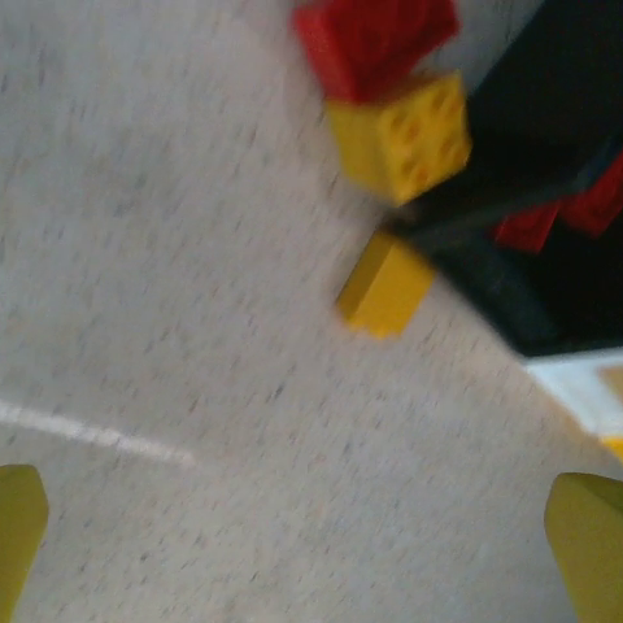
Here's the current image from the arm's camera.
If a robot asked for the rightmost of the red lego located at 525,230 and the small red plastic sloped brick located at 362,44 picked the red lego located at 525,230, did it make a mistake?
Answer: no
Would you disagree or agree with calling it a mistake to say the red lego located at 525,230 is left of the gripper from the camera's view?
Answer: agree
